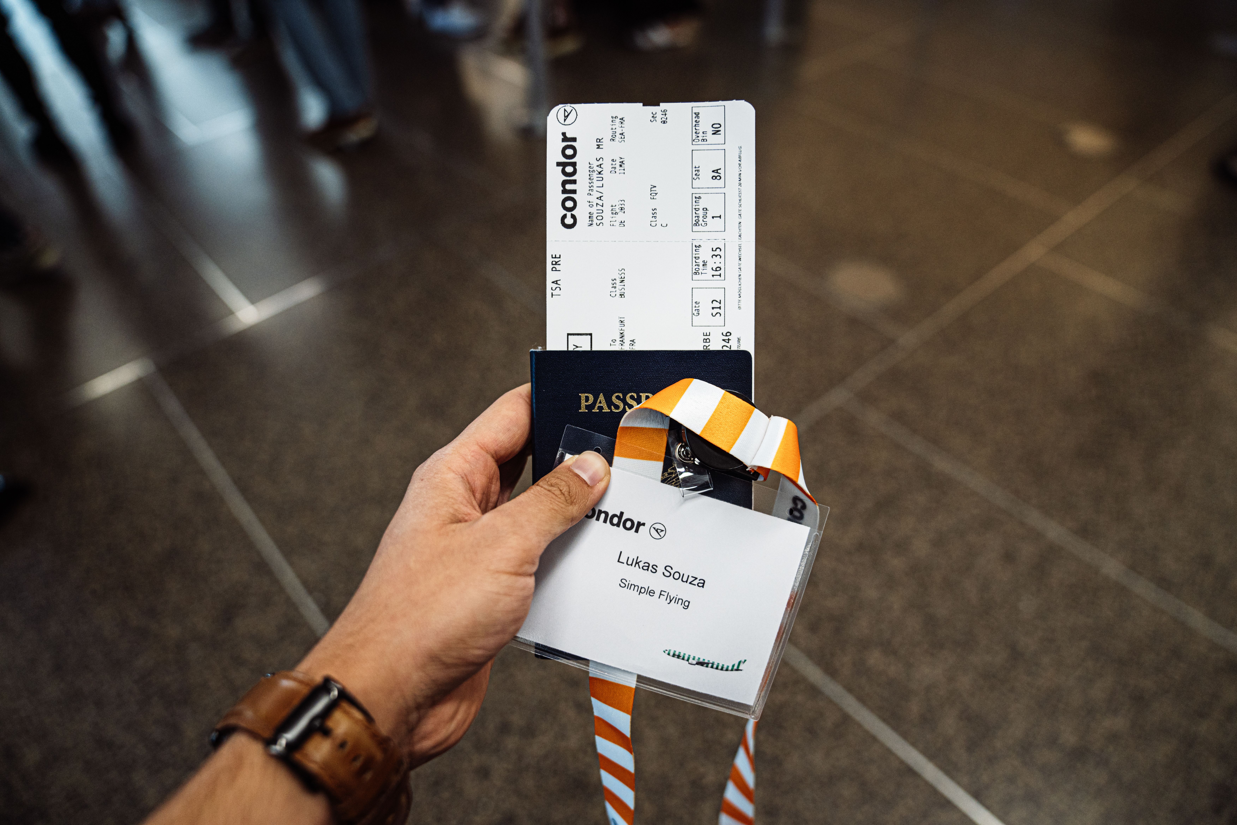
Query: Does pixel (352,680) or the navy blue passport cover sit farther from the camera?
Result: The navy blue passport cover.
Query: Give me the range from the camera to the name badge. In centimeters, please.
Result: About 32.4 centimetres.
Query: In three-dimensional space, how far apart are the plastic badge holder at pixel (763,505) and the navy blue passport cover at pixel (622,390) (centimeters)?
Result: About 7.2 centimetres.
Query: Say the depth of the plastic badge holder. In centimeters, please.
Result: About 33.3 centimetres.
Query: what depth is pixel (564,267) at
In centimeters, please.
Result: About 34.5 centimetres.
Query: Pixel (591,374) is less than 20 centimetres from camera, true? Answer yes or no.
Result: No.
